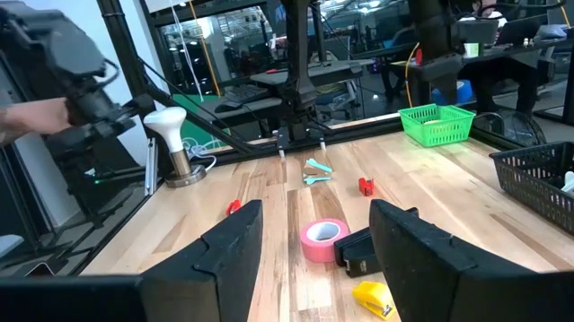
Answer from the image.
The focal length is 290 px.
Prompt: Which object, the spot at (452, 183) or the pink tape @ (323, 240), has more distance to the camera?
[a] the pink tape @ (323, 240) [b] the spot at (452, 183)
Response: b

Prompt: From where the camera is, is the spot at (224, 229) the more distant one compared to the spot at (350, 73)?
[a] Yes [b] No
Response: b

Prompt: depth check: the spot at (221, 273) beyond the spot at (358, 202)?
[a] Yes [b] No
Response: b

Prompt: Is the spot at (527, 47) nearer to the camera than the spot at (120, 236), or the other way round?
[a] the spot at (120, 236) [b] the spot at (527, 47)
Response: a

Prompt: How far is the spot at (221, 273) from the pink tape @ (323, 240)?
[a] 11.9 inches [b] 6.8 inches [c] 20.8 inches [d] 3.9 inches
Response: a

